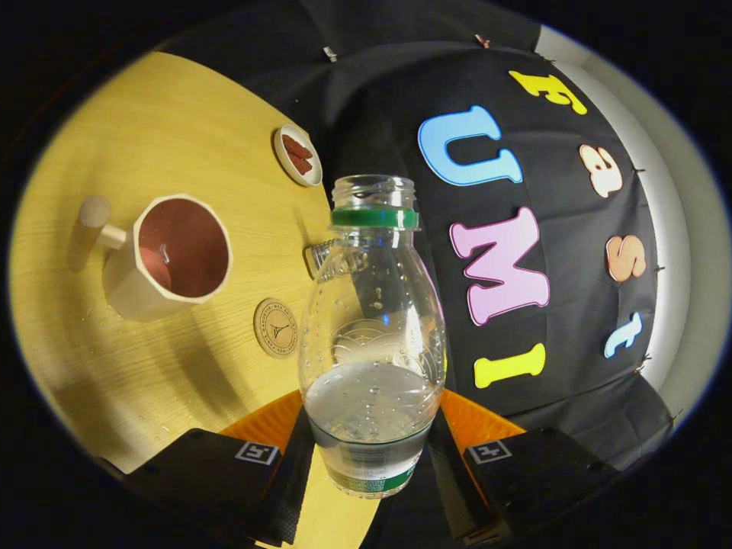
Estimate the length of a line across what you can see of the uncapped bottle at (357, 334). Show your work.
Real size ≈ 5.7 cm
Edge pixels: (302, 329), (446, 343)
Size in the image = √((446 − 302)² + (343 − 329)²) = 145 px
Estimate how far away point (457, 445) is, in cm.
7.3
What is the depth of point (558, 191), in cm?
58.9
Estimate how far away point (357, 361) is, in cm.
8.6
